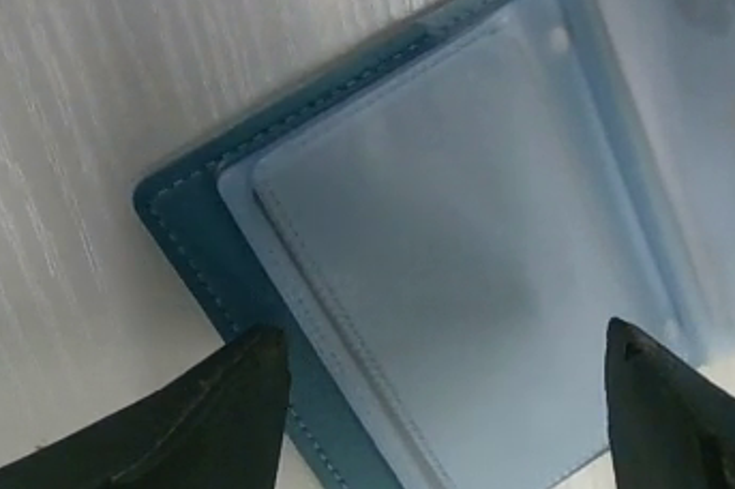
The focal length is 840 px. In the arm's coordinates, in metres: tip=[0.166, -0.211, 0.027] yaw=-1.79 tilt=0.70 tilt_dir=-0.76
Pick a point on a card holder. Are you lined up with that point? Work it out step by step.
Card holder: pixel (648, 127)
Spot straight below the gripper: (421, 324)
Error right in the picture ≈ 0.047 m
Error up in the picture ≈ 0.035 m
Picture right, in the arm's axes = (cos(yaw), sin(yaw)) = (cos(-1.79), sin(-1.79)) = (-0.217, -0.976)
Picture up, in the arm's axes = (-sin(yaw), cos(yaw)) = (0.976, -0.217)
Move = error right · picture right + error up · picture up = 0.047 · (-0.217, -0.976) + 0.035 · (0.976, -0.217) = (0.024, -0.053) m
Target = tip + move = (0.166, -0.211) + (0.024, -0.053) = (0.190, -0.264) m
Distance to move = √(0.024² + (-0.053)²) = 0.058 m
Lined up (within 0.02 m)? 0.058 ≥ 0.02, so no
